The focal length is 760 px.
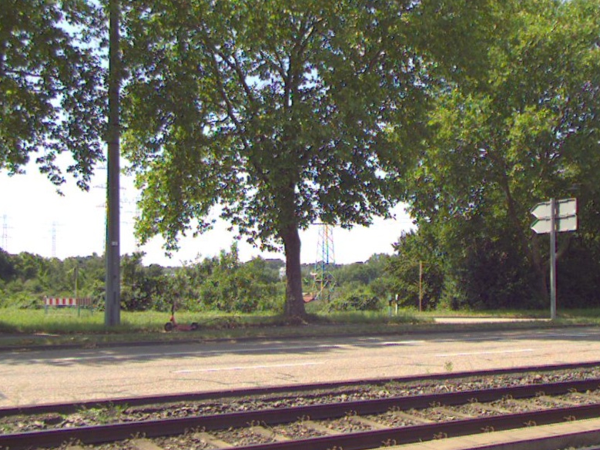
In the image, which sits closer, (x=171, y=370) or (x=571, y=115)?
(x=171, y=370)

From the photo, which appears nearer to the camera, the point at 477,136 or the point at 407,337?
the point at 407,337

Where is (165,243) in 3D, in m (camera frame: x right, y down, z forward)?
(-5.70, 0.74, 32.08)

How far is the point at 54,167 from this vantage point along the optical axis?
2384 centimetres

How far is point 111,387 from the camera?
984cm

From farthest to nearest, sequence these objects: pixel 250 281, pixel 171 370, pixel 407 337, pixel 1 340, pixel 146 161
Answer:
pixel 250 281
pixel 146 161
pixel 407 337
pixel 1 340
pixel 171 370

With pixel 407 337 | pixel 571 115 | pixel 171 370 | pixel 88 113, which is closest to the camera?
pixel 171 370

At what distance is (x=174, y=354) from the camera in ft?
48.9

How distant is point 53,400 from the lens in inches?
319

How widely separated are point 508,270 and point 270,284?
15826mm

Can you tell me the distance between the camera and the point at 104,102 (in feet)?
74.6

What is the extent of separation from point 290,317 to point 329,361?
516 inches

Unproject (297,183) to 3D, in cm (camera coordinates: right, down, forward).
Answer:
(-10, -124, 2402)

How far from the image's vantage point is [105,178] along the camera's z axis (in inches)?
1004

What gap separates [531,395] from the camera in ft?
34.0

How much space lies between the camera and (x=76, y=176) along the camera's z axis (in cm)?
2202

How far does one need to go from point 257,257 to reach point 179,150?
2513 cm

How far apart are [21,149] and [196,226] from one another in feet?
31.3

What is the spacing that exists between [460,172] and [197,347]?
25982 mm

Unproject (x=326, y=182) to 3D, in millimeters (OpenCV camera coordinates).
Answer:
(849, -1316, 24843)

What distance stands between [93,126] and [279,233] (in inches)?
307

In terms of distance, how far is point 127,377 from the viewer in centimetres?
1105

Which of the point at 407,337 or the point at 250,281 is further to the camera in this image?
the point at 250,281
